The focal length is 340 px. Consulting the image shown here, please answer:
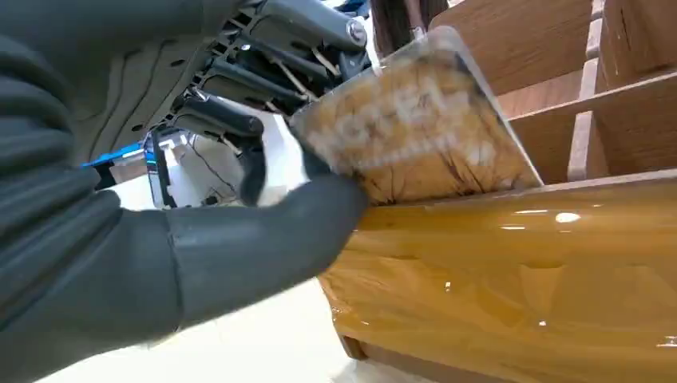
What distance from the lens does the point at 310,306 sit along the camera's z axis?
22.0 centimetres

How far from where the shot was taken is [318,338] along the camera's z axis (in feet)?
0.61

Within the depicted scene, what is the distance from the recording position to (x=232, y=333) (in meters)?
0.23
